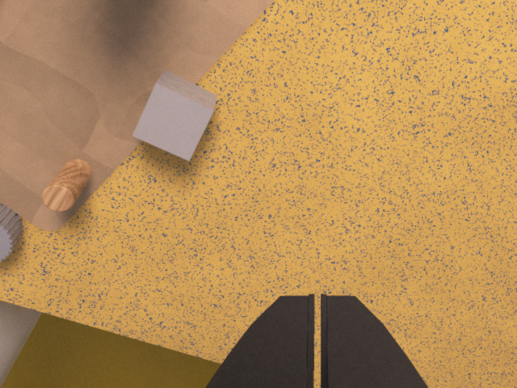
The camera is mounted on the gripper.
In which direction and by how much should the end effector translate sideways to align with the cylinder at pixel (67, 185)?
16.4 centimetres left.
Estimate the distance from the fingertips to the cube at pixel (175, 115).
Approx. 27.7 centimetres.
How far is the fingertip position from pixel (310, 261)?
Approx. 36.0 centimetres.
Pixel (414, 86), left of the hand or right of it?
Right.
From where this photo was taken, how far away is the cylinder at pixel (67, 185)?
Approx. 35.0 centimetres.
